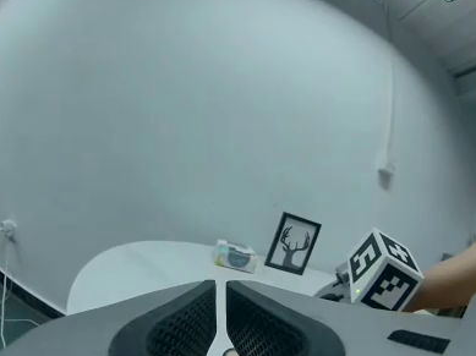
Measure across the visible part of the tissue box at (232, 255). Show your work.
True size ~ 12.7 cm
Edge pixels: (214, 251), (256, 261)
Size in pixels = sqrt((256 - 214)**2 + (261 - 251)**2) = 43 px
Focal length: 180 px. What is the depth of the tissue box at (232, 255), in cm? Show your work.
Distance = focal length * true size / size in pixels = 180 * 12.7 / 43 = 53.2 cm
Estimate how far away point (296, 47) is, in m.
0.69
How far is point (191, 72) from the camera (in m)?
0.68
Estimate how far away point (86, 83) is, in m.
0.66
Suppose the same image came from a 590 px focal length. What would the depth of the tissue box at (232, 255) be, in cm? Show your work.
Distance = focal length * true size / size in pixels = 590 * 12.7 / 43 = 174.3 cm
